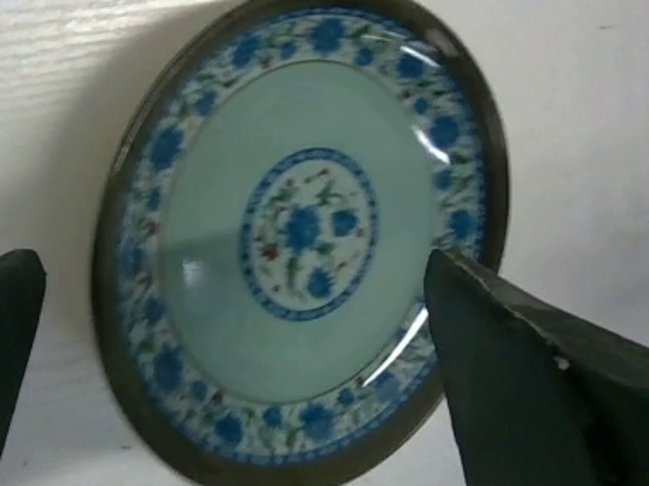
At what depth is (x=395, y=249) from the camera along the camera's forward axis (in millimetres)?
223

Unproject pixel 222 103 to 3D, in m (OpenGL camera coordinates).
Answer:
(-0.027, 0.037, -0.172)

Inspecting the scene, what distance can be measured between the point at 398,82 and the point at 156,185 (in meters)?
0.083

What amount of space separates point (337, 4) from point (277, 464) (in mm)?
134

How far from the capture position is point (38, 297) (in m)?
0.144

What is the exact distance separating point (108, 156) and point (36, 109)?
0.077 ft

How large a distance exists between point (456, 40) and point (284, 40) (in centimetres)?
6.0

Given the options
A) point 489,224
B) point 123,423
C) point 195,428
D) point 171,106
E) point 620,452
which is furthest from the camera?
point 489,224

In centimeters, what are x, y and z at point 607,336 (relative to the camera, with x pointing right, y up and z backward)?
(3.9, -1.3, -9.7)

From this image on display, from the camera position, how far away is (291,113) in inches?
7.37

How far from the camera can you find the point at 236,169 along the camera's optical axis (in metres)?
0.182

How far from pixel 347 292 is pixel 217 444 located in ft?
0.200

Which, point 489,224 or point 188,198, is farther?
point 489,224

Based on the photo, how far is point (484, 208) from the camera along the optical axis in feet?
0.764

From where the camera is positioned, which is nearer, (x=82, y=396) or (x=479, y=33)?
(x=82, y=396)

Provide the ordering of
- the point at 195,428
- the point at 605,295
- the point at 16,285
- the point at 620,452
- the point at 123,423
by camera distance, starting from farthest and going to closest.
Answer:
the point at 605,295 > the point at 123,423 > the point at 195,428 > the point at 16,285 > the point at 620,452

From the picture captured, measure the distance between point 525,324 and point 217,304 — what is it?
104 millimetres

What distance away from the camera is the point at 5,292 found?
125mm

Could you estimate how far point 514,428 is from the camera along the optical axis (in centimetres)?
10.6

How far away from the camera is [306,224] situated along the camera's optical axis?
20.1 cm

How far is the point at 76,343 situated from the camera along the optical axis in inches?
7.50

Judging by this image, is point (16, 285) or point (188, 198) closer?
point (16, 285)

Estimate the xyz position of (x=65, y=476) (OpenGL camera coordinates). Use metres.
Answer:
(-0.078, -0.070, -0.198)
